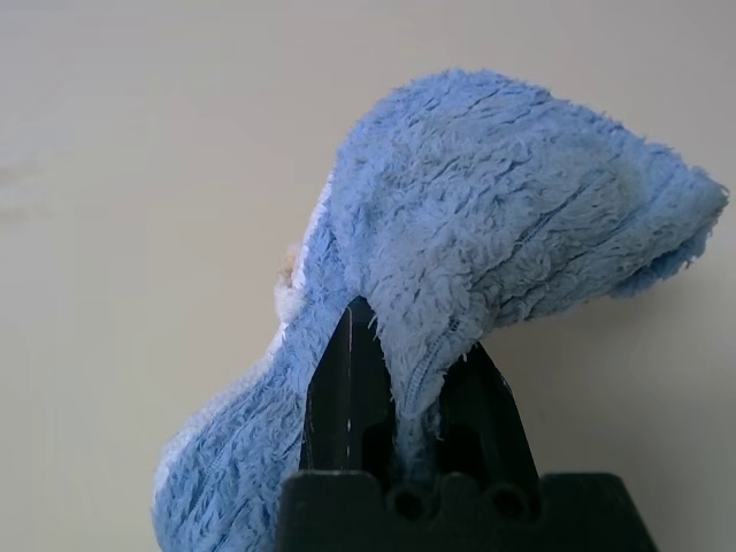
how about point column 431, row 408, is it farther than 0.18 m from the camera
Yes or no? No.
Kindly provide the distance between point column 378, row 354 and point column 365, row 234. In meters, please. 0.030
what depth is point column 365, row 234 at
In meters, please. 0.107
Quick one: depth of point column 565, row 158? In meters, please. 0.099
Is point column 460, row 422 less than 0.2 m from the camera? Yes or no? Yes.
